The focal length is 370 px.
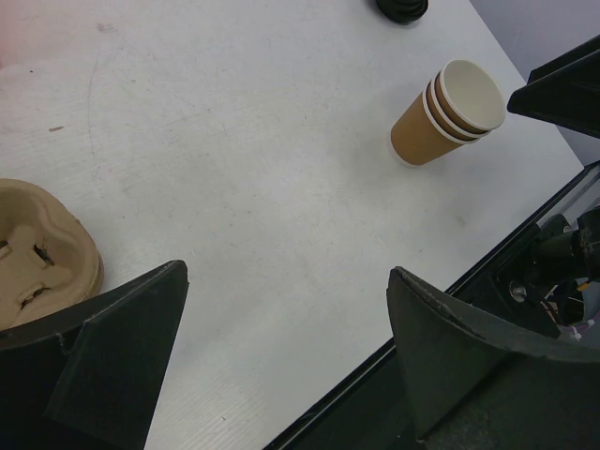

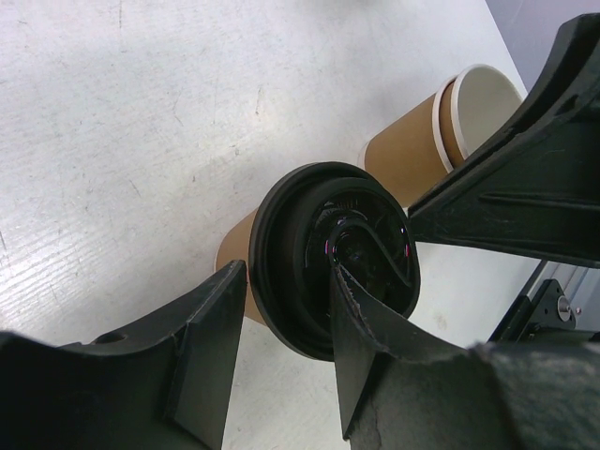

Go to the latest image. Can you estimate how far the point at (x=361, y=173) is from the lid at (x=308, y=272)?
Around 5.6cm
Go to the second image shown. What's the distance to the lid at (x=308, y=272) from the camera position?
Around 14.6cm
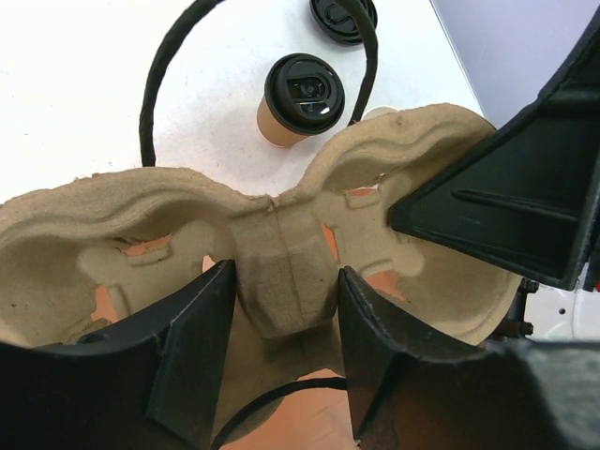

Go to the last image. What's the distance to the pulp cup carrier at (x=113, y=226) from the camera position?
Around 13.1cm
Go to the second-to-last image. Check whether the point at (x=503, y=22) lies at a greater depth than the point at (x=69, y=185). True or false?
True
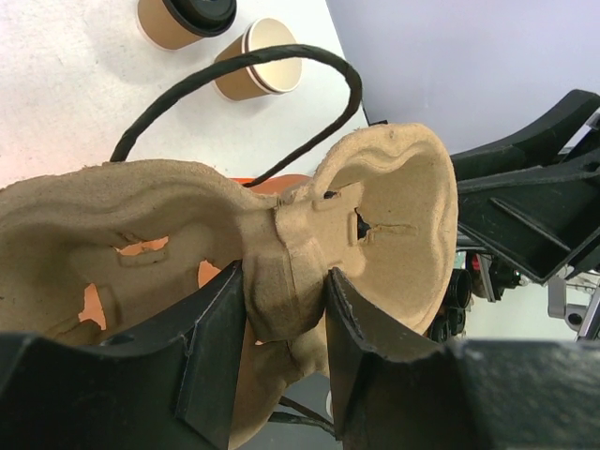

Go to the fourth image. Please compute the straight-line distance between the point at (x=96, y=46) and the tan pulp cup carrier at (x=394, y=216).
Around 38.2cm
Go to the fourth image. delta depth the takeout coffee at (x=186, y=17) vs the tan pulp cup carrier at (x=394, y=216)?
Around 17.2cm
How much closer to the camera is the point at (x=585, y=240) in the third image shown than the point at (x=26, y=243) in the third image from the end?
6.6cm
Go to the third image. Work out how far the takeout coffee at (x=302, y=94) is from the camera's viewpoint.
Around 37.6cm
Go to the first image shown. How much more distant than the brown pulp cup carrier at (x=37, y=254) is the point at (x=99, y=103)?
Around 8.5cm
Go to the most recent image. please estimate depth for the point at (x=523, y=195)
Around 20.0cm
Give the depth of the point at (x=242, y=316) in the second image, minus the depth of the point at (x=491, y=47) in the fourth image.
-47.5cm
